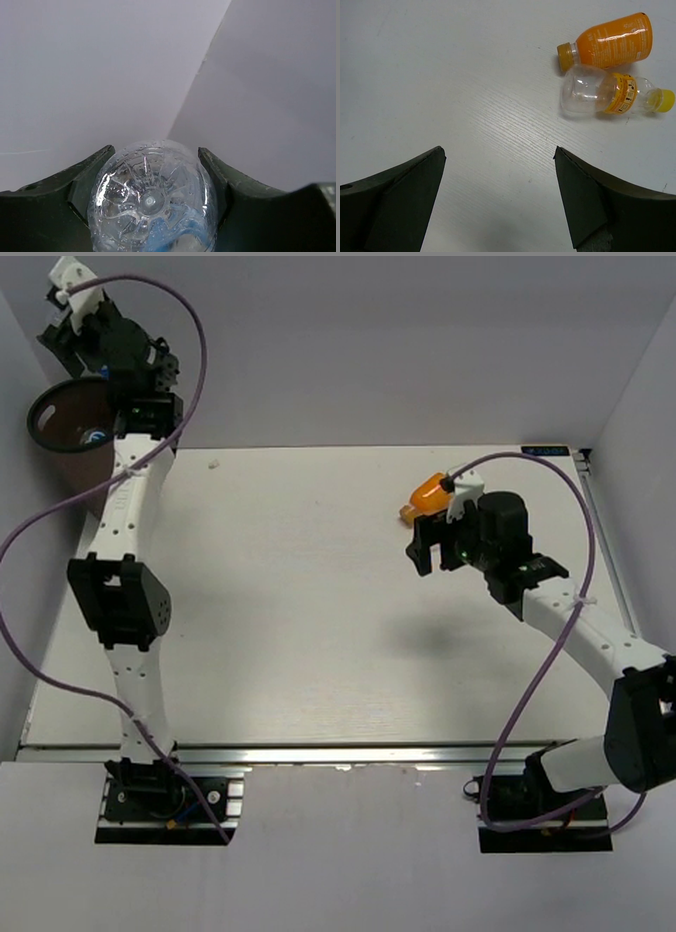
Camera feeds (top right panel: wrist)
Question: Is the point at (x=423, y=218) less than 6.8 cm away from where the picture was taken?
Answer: No.

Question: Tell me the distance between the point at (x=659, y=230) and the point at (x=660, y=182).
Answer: 29.6 cm.

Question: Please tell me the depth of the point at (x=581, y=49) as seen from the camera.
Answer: 28.2 cm.

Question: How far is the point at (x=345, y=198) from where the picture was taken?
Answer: 6.1 cm.

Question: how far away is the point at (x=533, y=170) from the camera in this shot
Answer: 30.2 cm.

